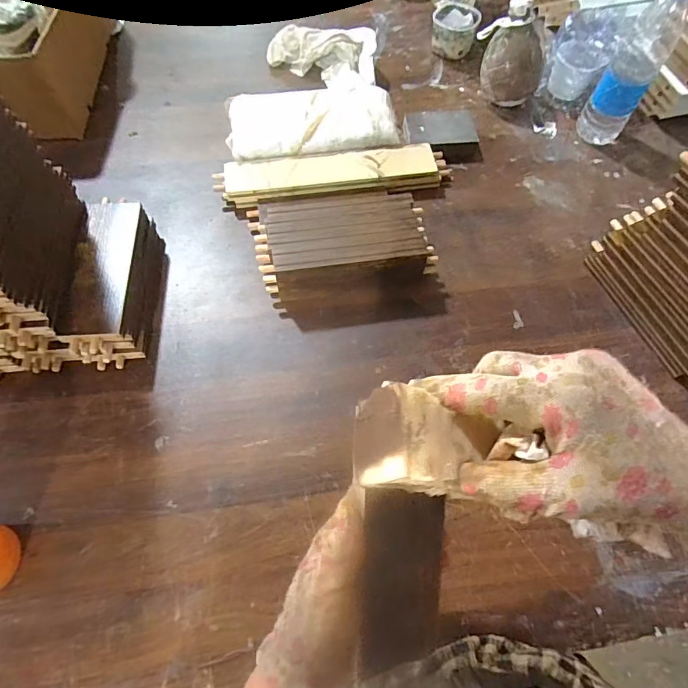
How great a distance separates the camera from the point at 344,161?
23.75 inches

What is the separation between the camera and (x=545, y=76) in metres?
0.701

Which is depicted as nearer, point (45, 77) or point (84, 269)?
point (84, 269)

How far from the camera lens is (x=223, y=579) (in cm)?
42.1

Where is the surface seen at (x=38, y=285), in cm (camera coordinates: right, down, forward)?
(-29.7, -5.6, 43.4)

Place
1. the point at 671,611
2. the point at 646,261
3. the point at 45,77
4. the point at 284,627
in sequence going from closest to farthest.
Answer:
the point at 284,627, the point at 671,611, the point at 646,261, the point at 45,77

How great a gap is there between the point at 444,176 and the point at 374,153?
0.340ft

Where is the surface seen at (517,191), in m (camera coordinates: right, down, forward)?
(0.244, -0.215, 0.629)

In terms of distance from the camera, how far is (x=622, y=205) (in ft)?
2.042

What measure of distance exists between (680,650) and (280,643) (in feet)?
4.053

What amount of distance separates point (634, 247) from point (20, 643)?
72.3 cm

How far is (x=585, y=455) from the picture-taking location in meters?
0.207

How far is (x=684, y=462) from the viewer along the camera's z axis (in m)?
0.203

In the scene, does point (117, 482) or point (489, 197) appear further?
point (489, 197)

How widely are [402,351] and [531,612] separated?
0.931ft

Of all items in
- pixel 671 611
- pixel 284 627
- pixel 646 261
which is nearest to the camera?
pixel 284 627

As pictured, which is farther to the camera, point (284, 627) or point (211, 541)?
point (211, 541)

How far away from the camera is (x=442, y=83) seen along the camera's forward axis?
2.364ft

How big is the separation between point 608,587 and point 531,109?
2.152 feet

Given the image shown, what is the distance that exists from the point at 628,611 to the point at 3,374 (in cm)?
67.6

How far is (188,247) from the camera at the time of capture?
22.73 inches

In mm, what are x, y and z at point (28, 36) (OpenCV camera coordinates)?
(-391, -381, 554)

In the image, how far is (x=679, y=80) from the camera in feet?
2.070
